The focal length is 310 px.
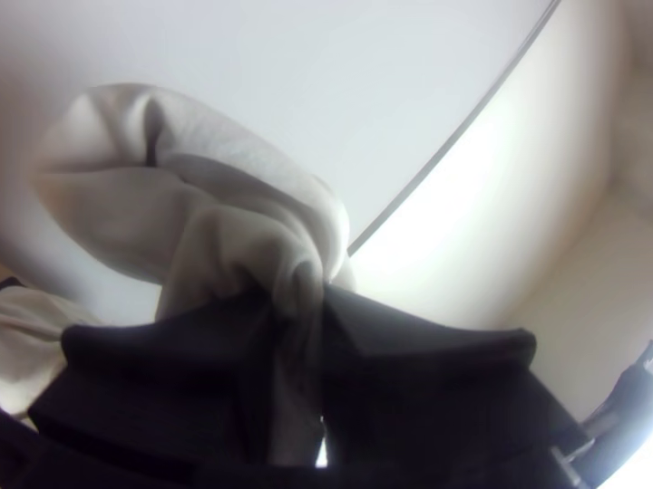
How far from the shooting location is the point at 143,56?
30.4 cm

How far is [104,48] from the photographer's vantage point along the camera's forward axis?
273 millimetres

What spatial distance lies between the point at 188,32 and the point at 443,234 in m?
0.656

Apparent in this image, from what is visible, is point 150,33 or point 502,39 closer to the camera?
point 150,33

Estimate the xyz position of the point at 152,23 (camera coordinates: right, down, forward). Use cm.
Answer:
(-22.4, -28.4, 28.2)

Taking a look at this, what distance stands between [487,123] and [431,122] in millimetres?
166

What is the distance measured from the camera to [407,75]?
17.68 inches

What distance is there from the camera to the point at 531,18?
44.5 cm

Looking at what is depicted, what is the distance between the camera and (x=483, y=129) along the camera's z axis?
0.575m

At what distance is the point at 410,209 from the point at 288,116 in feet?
1.044

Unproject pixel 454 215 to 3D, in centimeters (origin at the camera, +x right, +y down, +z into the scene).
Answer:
(30.0, -6.0, 68.2)

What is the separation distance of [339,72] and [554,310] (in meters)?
1.322

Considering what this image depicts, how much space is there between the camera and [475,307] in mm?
995

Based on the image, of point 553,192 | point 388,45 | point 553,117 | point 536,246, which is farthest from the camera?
point 536,246

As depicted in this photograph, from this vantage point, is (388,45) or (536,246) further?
(536,246)

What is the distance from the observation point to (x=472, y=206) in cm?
68.9

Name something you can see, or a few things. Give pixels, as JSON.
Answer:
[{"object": "white cloth", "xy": [237, 182]}]

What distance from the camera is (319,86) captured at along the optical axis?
0.416 m
